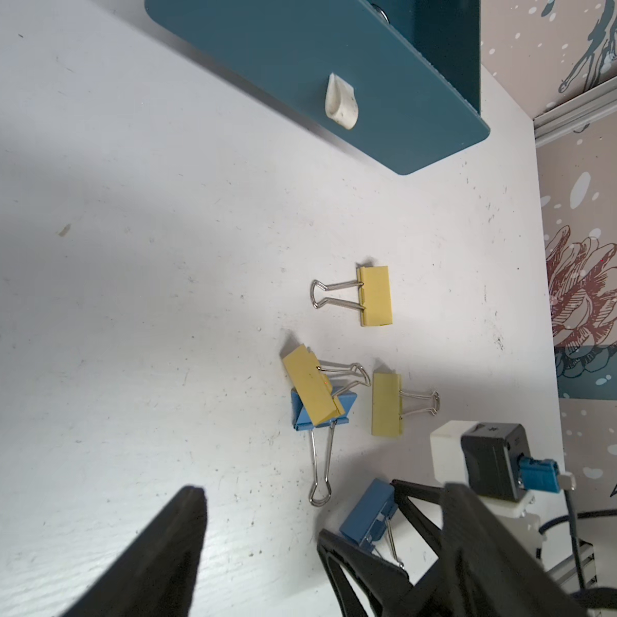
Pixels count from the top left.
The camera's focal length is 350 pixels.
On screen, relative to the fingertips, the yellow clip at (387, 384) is higher.
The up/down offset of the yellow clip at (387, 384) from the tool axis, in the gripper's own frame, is 11.4 cm down.
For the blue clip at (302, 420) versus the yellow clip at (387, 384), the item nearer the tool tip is the blue clip.
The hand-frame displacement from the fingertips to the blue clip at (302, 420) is 1.7 cm left, 10.0 cm down and 12.8 cm forward.
